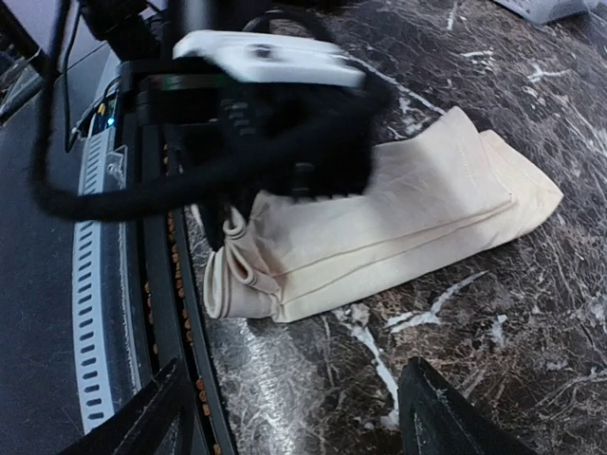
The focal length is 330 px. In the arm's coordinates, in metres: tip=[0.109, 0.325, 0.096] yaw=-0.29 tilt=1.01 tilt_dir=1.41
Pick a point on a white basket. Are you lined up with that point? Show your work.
White basket: pixel (541, 11)
Where the gripper would land, going straight down: (328, 398)
Error right in the image ≈ 0.291 m
Error up in the image ≈ 0.341 m
Image right, in the arm's axes = (cos(yaw), sin(yaw)) = (cos(-0.29), sin(-0.29)) = (0.958, -0.286)
Image up, in the arm's axes = (-sin(yaw), cos(yaw)) = (0.286, 0.958)
Move = error right × image right + error up × image up = 0.291 × (0.958, -0.286) + 0.341 × (0.286, 0.958) = (0.376, 0.243) m
Goal = tip + move = (0.109, 0.325) + (0.376, 0.243) = (0.485, 0.568) m
Length of the move = √(0.376² + 0.243²) = 0.448 m
Lined up (within 0.02 m)? 0.448 ≥ 0.02, so no
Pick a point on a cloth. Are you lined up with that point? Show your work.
Cloth: pixel (451, 193)
Where the gripper would land, going straight down: (328, 398)
Error right in the image ≈ 0.088 m
Error up in the image ≈ 0.112 m
Image right, in the arm's axes = (cos(yaw), sin(yaw)) = (cos(-0.29), sin(-0.29)) = (0.958, -0.286)
Image up, in the arm's axes = (-sin(yaw), cos(yaw)) = (0.286, 0.958)
Move = error right × image right + error up × image up = 0.088 × (0.958, -0.286) + 0.112 × (0.286, 0.958) = (0.116, 0.082) m
Goal = tip + move = (0.109, 0.325) + (0.116, 0.082) = (0.225, 0.407) m
Length of the move = √(0.116² + 0.082²) = 0.142 m
Lined up (within 0.02 m)? 0.142 ≥ 0.02, so no
